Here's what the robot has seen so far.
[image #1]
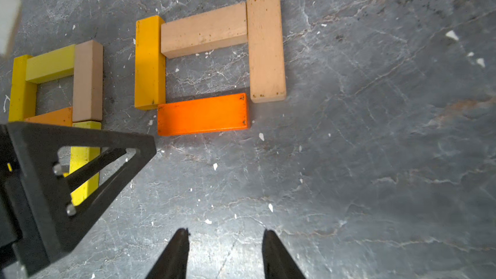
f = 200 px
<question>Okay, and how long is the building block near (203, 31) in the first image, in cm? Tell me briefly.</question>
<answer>8.9 centimeters.</answer>
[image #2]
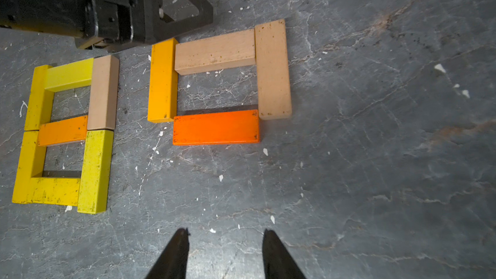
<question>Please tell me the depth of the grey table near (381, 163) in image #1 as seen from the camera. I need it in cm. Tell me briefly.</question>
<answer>Depth: 14.7 centimeters.</answer>
